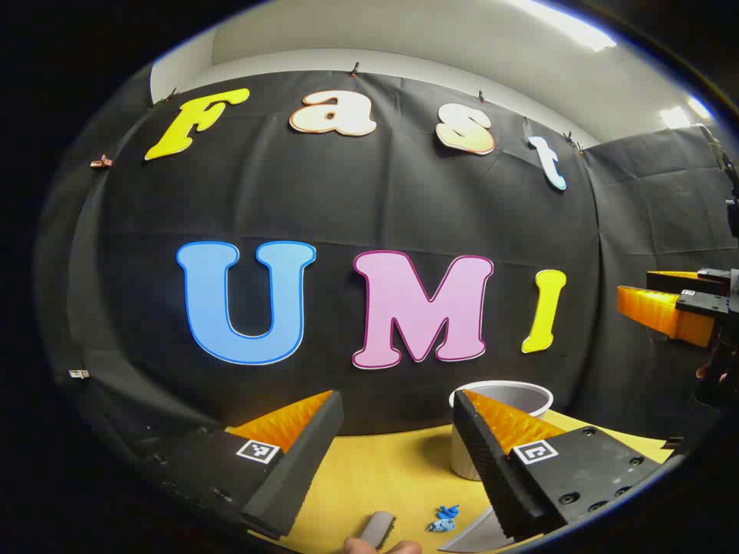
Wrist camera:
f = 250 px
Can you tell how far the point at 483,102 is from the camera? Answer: 0.666 m
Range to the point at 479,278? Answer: 0.565 m
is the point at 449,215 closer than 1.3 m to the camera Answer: yes
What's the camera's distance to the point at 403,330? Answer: 0.535 m
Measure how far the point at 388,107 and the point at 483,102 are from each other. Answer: 0.448 m
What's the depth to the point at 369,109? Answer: 0.565 m
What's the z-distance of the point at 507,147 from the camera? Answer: 0.647 m
